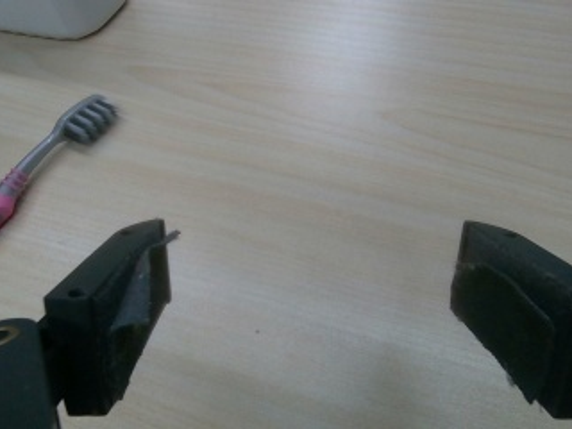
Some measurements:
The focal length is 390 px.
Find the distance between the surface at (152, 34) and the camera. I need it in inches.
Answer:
9.6 inches
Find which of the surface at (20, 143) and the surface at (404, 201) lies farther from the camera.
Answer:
the surface at (20, 143)
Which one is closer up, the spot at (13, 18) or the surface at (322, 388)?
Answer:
the surface at (322, 388)
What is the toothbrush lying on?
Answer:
The toothbrush is lying on a light wooden surface.
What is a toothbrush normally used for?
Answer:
It is normally used for cleaning teeth.
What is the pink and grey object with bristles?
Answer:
A toothbrush.
